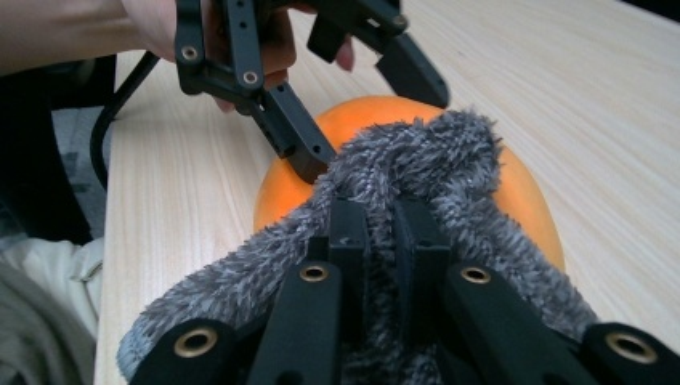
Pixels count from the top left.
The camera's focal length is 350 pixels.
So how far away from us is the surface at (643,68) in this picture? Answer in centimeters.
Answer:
33.9 cm
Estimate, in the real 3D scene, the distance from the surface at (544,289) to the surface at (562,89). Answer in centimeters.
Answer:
30.6 cm
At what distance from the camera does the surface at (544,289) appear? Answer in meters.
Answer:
0.084 m
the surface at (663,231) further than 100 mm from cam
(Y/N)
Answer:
Y
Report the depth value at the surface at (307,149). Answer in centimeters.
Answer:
12.8 cm
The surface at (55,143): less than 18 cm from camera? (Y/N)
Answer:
N
